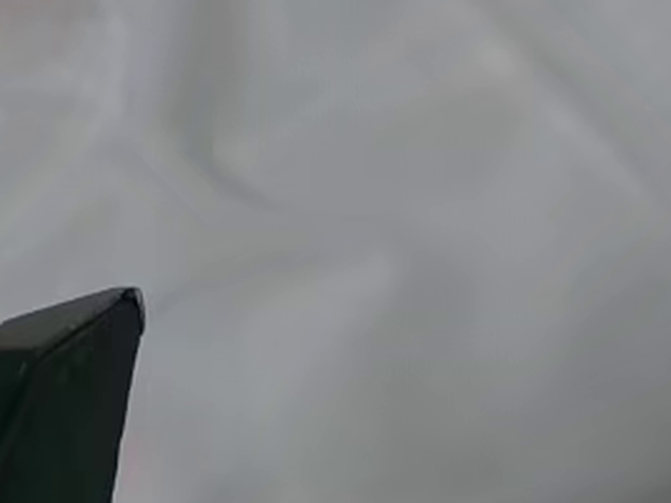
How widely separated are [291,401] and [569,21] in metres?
0.118

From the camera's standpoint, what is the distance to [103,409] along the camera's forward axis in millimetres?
92

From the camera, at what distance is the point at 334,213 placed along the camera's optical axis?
8.51 inches

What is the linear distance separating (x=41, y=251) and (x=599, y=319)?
11.8 cm

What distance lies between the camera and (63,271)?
0.698 ft

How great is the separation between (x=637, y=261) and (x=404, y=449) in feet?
0.203

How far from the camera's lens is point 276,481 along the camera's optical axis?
7.12 inches

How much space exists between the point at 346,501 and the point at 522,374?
0.041 m

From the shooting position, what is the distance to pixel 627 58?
23.1 cm

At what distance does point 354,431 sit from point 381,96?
8.5 centimetres

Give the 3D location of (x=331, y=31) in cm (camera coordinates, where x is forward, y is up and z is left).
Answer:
(24.6, 5.4, 0.1)

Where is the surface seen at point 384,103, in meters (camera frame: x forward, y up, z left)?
(0.232, 0.034, -0.012)

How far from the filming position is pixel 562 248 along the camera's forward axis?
0.667 ft

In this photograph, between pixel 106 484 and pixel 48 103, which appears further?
pixel 48 103

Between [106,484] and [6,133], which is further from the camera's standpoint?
[6,133]

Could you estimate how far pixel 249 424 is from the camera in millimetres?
188

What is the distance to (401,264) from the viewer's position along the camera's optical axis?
20.7 cm

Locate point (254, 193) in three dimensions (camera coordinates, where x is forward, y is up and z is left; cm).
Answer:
(22.2, 1.2, 1.8)

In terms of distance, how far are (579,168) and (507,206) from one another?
0.062 feet

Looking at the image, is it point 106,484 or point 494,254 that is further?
point 494,254

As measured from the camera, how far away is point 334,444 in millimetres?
184
